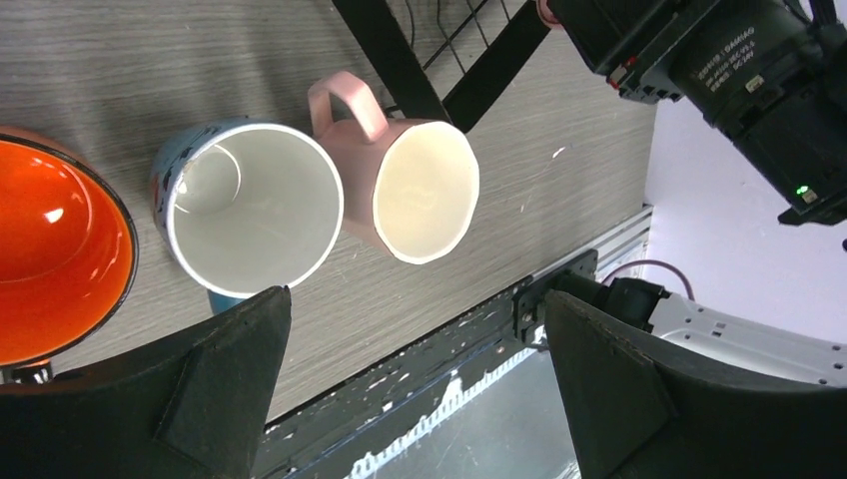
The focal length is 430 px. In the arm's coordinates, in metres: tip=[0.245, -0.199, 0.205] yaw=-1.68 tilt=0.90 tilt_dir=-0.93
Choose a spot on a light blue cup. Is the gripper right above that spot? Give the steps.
Light blue cup: pixel (245, 182)
Where the gripper would land: (229, 207)
Offset right in the picture ≈ 0.013 m
Offset up in the picture ≈ 0.015 m
Picture right, in the arm's axes = (cos(yaw), sin(yaw)) = (cos(-1.68), sin(-1.68)) = (-0.109, -0.994)
Picture up, in the arm's axes = (-sin(yaw), cos(yaw)) = (0.994, -0.109)
Move = offset right × picture right + offset up × picture up = 0.013 × (-0.109, -0.994) + 0.015 × (0.994, -0.109) = (0.013, -0.015) m
Goal = tip + move = (0.245, -0.199) + (0.013, -0.015) = (0.258, -0.214) m
Distance to move = √(0.013² + (-0.015)²) = 0.01985 m
Lined up (within 0.02 m)? 0.01985 < 0.02, so yes
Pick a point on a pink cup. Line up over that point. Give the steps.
Pink cup: pixel (404, 160)
Where the gripper would land: (229, 207)
Offset right in the picture ≈ 0.083 m
Offset up in the picture ≈ 0.029 m
Picture right, in the arm's axes = (cos(yaw), sin(yaw)) = (cos(-1.68), sin(-1.68)) = (-0.109, -0.994)
Picture up, in the arm's axes = (-sin(yaw), cos(yaw)) = (0.994, -0.109)
Move = offset right × picture right + offset up × picture up = 0.083 × (-0.109, -0.994) + 0.029 × (0.994, -0.109) = (0.020, -0.086) m
Goal = tip + move = (0.245, -0.199) + (0.020, -0.086) = (0.265, -0.285) m
Distance to move = √(0.020² + (-0.086)²) = 0.088 m
Lined up to begin with (within 0.02 m)? 0.088 ≥ 0.02, so no
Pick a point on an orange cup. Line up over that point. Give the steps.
Orange cup: pixel (69, 239)
Where the gripper would land: (229, 207)
Offset right in the picture ≈ -0.083 m
Offset up in the picture ≈ -0.006 m
Picture right, in the arm's axes = (cos(yaw), sin(yaw)) = (cos(-1.68), sin(-1.68)) = (-0.109, -0.994)
Picture up, in the arm's axes = (-sin(yaw), cos(yaw)) = (0.994, -0.109)
Move = offset right × picture right + offset up × picture up = -0.083 × (-0.109, -0.994) + (-0.006) × (0.994, -0.109) = (0.003, 0.083) m
Goal = tip + move = (0.245, -0.199) + (0.003, 0.083) = (0.248, -0.116) m
Distance to move = √(0.003² + 0.083²) = 0.083 m
Lined up to begin with (within 0.02 m)? 0.083 ≥ 0.02, so no
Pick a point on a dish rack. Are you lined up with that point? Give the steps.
Dish rack: pixel (509, 30)
Where the gripper would land: (229, 207)
Offset right in the picture ≈ 0.242 m
Offset up in the picture ≈ 0.124 m
Picture right, in the arm's axes = (cos(yaw), sin(yaw)) = (cos(-1.68), sin(-1.68)) = (-0.109, -0.994)
Picture up, in the arm's axes = (-sin(yaw), cos(yaw)) = (0.994, -0.109)
Move = offset right × picture right + offset up × picture up = 0.242 × (-0.109, -0.994) + 0.124 × (0.994, -0.109) = (0.097, -0.254) m
Goal = tip + move = (0.245, -0.199) + (0.097, -0.254) = (0.342, -0.453) m
Distance to move = √(0.097² + (-0.254)²) = 0.272 m
Lined up (within 0.02 m)? 0.272 ≥ 0.02, so no
